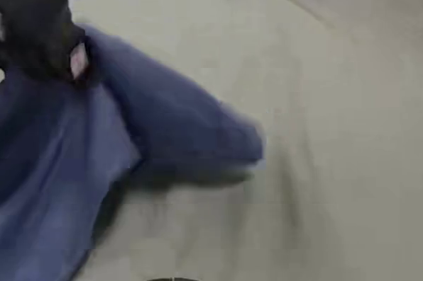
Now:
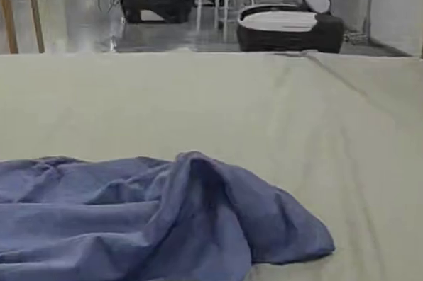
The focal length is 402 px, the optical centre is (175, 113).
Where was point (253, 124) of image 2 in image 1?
[187, 49]
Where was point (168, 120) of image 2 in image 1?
hidden
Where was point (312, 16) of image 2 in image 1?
out of view
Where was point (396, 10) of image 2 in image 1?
out of view
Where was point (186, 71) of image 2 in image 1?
[123, 3]
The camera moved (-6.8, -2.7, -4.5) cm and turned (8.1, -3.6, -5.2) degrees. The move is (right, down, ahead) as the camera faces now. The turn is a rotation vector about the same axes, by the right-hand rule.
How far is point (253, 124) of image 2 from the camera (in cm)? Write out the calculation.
In image 1: (187, 49)
Lens distortion: small
With the camera's turn undone = (187, 49) rotated by (-8.1, 3.6, 5.2) degrees = (215, 109)
Shift in x = 215 - 253 = -38 px
Pixels from centre = 215 - 175 = 40 px
Depth = (focal length * move right - pixels from centre * move ahead) / shift = (402 * (-6.8) - 40 * (-4.5)) / (-38) = (-2733.6 - (-180)) / (-38) = -2553.6 / (-38) = 67.2 cm
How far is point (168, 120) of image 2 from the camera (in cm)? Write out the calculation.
In image 1: hidden, so can't triangulate
Estimated depth: about 67.0 cm
